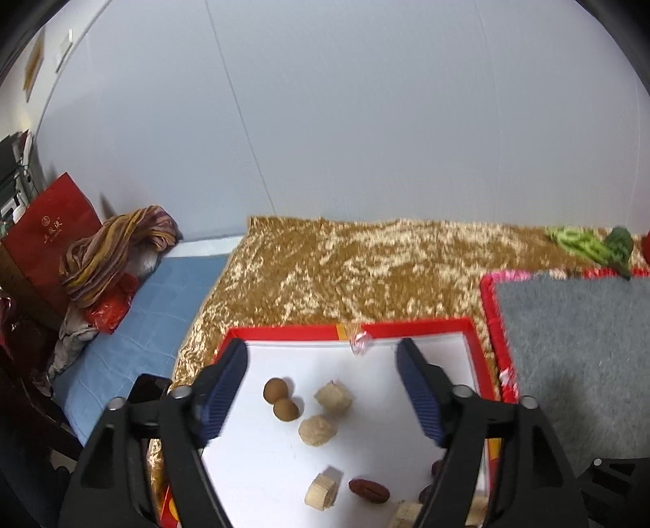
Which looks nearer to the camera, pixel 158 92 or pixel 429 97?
pixel 429 97

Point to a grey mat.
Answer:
(569,345)

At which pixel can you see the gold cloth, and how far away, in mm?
(366, 264), 326 mm

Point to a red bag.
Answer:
[53, 228]

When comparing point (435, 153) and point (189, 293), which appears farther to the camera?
point (189, 293)

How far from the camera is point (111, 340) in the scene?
0.34 metres

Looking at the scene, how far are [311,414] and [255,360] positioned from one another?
0.301ft

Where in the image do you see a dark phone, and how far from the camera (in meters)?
[150,388], 0.247 meters

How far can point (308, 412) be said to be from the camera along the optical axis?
0.20m

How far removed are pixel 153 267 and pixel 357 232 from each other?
17.84 inches

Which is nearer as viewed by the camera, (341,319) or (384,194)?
(341,319)

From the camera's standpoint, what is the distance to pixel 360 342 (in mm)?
225

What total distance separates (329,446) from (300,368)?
87mm

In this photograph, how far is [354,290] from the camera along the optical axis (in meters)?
0.30

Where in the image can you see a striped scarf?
(118, 248)

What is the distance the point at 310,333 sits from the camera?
0.25 metres

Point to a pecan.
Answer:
[369,490]

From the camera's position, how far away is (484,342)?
0.20 m

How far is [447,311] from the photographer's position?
24.2 cm

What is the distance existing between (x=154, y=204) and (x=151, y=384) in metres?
0.43

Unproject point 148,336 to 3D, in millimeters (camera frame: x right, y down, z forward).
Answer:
(-285, 101, 329)

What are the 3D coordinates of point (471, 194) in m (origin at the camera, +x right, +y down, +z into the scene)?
(0.226, -0.123, 0.320)

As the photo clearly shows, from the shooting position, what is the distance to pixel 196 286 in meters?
0.39
